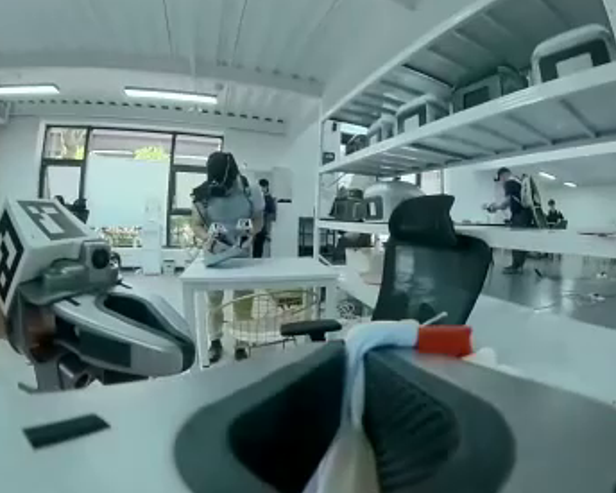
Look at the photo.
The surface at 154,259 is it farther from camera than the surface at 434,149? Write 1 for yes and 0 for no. 1
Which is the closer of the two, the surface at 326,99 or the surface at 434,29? surface at 434,29
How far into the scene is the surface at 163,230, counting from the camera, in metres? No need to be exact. 5.0
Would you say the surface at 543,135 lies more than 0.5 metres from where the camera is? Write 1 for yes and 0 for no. 1
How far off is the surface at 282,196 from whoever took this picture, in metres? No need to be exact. 5.3
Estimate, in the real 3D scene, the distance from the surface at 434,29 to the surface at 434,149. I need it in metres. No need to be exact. 0.6
